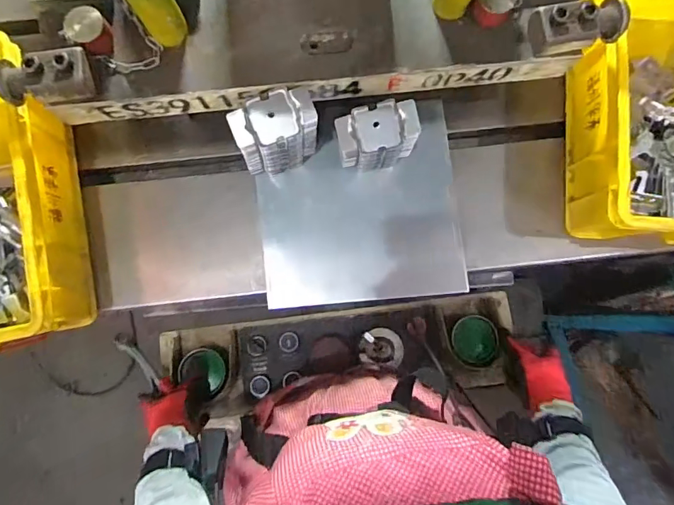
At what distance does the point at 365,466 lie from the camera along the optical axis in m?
0.30

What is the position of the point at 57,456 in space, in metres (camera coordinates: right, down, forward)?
(-1.012, 0.737, 1.669)

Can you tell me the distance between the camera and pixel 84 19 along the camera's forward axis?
1.563 feet

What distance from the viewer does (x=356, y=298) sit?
63.4 centimetres

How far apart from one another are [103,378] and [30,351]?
0.850 feet

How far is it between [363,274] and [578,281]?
4.022ft

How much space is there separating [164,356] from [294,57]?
492mm

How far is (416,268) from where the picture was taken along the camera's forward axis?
2.085ft

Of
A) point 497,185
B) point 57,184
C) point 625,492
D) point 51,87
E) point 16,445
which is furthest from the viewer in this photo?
point 16,445

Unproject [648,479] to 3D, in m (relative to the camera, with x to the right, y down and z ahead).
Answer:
(0.841, 0.613, 1.247)

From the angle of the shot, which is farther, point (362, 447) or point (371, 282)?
point (371, 282)

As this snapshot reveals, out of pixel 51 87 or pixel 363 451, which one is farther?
pixel 51 87

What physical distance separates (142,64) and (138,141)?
0.15 m

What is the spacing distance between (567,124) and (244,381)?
0.61 m

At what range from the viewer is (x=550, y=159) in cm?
63.0

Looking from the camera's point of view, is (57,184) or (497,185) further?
(497,185)

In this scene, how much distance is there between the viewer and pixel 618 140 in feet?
1.67

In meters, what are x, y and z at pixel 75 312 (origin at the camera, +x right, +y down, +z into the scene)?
(-0.327, 0.074, 0.578)

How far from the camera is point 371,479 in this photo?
294 millimetres

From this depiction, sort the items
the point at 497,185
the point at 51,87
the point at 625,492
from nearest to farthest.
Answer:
the point at 51,87 → the point at 497,185 → the point at 625,492

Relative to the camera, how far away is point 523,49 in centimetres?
52.3

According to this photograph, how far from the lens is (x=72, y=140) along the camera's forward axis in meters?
0.61

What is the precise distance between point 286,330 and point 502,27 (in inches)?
19.91
